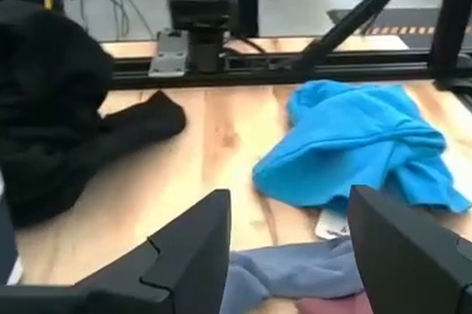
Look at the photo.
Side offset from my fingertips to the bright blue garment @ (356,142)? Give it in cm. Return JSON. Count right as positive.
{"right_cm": 8}
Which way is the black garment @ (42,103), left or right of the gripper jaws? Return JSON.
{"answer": "left"}
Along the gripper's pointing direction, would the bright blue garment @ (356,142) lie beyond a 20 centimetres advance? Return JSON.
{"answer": true}
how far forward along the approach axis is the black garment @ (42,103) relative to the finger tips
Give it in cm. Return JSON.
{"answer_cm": 29}
